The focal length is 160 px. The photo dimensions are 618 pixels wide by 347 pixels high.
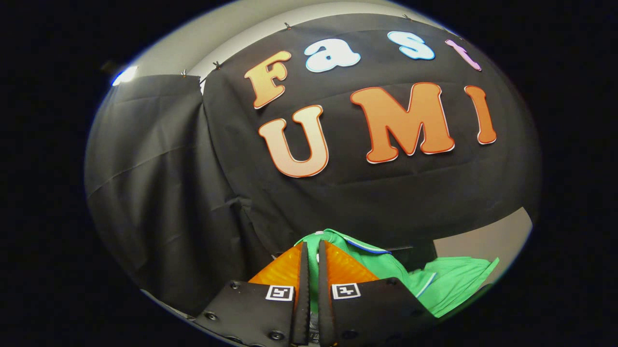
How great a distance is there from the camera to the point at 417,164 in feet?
1.721

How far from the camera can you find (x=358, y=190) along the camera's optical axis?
0.647 metres

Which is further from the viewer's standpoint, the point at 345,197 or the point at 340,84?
the point at 345,197

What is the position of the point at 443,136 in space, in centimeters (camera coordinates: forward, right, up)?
(43.7, 50.6, 19.5)

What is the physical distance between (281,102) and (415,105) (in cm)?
56.5

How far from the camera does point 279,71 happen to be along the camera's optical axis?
0.572m

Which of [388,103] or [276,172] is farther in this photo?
[276,172]

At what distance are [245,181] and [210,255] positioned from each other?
0.493 metres

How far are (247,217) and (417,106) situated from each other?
101.4 centimetres

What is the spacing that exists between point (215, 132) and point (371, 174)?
82.8 centimetres

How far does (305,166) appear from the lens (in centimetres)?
69.4

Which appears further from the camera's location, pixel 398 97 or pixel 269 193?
pixel 269 193

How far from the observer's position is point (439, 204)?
53.2 centimetres

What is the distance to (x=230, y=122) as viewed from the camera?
2.375ft

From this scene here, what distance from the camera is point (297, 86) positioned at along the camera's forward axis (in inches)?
22.68

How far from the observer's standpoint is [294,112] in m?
0.619

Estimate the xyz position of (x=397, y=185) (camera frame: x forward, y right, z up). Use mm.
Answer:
(581, 340, -26)

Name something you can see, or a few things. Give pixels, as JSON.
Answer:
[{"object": "green garment", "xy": [381, 267]}, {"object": "lamp", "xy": [124, 76]}]
